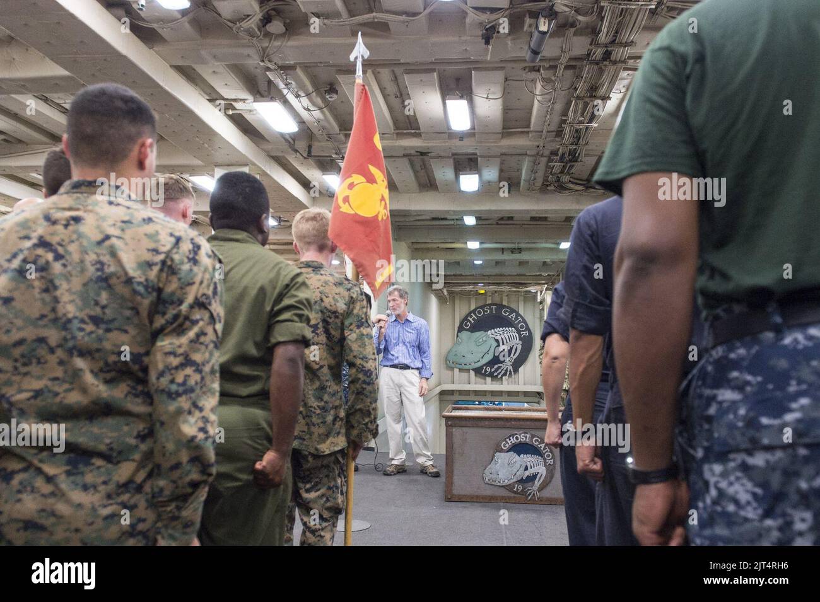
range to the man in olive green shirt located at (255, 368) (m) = 2.864
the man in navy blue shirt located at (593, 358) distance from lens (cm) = 277.8
